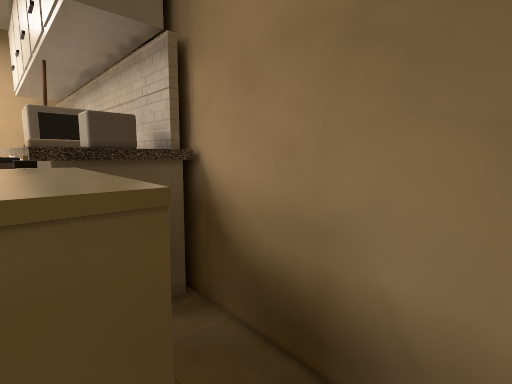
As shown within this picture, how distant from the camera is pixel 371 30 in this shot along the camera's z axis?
0.909 m

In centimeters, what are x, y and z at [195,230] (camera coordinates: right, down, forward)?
(-39.0, 24.8, 183.0)

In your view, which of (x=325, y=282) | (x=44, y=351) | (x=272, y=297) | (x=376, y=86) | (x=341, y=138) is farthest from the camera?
(x=272, y=297)

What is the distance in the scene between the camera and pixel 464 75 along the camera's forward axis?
29.29 inches

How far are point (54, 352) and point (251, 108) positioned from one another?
3.732 feet

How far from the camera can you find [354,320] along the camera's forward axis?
104.3 centimetres

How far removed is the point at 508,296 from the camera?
71.7cm

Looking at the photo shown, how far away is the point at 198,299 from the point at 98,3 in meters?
1.777

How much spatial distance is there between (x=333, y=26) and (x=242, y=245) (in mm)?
1050

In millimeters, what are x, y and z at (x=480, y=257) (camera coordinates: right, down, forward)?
(595, 174, 752)

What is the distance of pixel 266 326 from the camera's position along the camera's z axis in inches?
55.25

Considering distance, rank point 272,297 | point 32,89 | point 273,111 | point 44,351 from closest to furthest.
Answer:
point 44,351, point 273,111, point 272,297, point 32,89

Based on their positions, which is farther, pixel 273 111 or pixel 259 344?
pixel 259 344

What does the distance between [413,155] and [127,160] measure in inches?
52.54

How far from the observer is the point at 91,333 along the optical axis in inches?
21.08

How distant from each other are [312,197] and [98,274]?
2.646 ft

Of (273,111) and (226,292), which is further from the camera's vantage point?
(226,292)

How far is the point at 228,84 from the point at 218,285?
44.69 inches

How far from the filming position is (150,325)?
0.615 meters

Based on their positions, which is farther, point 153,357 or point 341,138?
point 341,138

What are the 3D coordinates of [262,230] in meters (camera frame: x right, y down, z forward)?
(0.031, 0.185, 1.365)

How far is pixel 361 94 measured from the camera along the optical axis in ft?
3.119

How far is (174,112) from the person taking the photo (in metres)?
1.716
